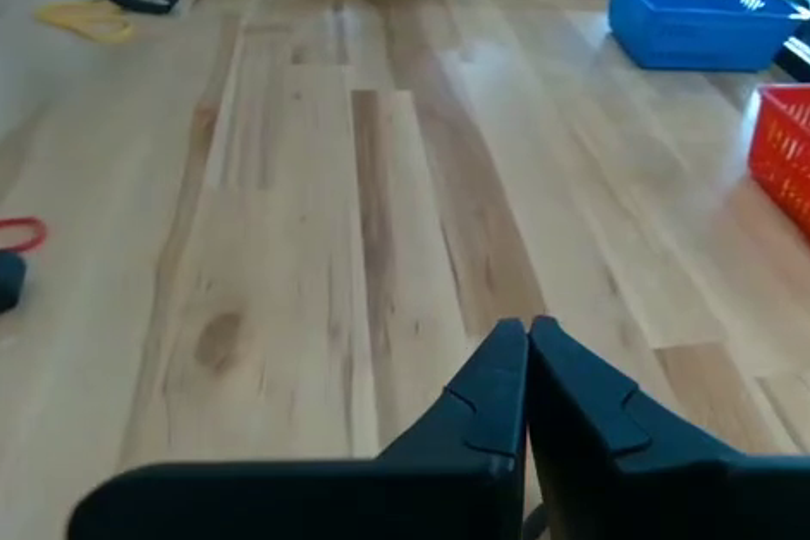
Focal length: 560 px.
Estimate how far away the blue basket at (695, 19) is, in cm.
47.8
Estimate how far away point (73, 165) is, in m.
0.315
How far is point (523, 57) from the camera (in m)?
0.488
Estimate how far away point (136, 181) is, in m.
0.312
